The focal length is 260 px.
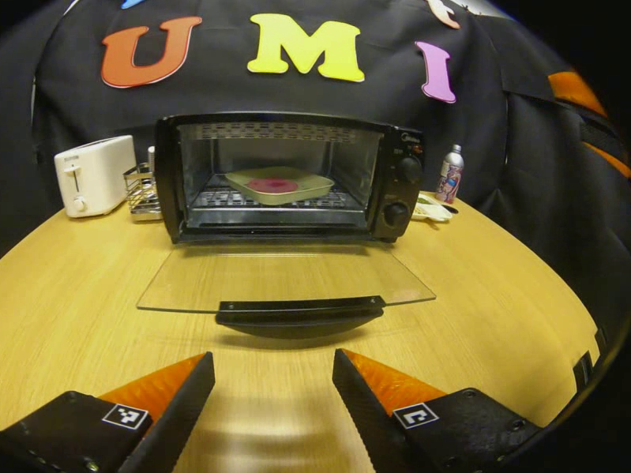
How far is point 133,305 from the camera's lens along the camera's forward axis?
0.195 meters

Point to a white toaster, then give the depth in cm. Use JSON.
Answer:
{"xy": [93, 175], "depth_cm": 30.3}

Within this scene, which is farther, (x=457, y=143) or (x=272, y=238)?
(x=457, y=143)

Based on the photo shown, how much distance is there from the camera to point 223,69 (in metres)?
0.488

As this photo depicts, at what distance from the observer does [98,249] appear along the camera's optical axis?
0.871 feet

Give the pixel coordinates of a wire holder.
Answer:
[141,192]

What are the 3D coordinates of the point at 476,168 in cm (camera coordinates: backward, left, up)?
(-76.4, -60.4, 28.8)

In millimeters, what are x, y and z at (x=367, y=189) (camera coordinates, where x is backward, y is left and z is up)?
(-327, -70, 71)

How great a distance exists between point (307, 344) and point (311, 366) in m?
0.024

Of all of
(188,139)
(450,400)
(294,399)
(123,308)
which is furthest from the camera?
(188,139)

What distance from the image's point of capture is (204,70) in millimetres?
472

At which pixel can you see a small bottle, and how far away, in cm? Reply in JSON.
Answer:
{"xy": [451, 173], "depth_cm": 57.3}

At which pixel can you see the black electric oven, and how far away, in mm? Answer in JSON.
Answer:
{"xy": [398, 175], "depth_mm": 294}

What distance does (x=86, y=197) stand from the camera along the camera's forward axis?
0.311m

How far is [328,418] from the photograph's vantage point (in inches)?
5.24

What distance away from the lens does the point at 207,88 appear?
0.500 metres

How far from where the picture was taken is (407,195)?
0.311 m

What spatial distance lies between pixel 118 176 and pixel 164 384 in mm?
481

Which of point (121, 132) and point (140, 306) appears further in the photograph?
point (121, 132)

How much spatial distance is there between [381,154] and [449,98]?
0.673 meters

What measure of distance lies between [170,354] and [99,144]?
0.424m
